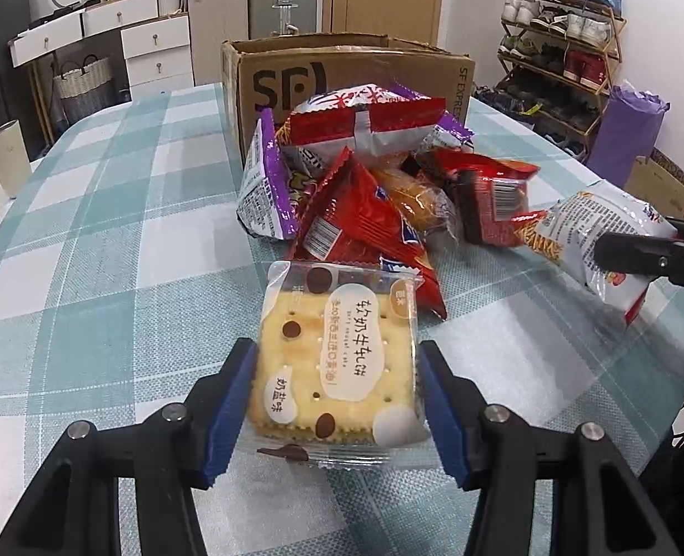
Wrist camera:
How far is the spot at [184, 322] to the spot at [498, 230], in inches? Roughly is fine. Answer in JSON. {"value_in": 10}
How far apart, point to point, are the spot at [262, 404] and the spot at [74, 309], in inches? Roughly is fine. Answer in JSON. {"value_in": 8}
what is distance between the spot at [125, 344] and the spot at [279, 55]
[inches] Roughly is fine. Answer in JSON. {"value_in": 10}
Say which is nearer to the lens: the spot at [125, 344] or the spot at [262, 404]. Answer in JSON. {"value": "spot at [262, 404]"}
Please tell me the depth of the spot at [184, 322] as seen from the camera. [inches] Roughly is fine. Answer in JSON. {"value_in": 8}
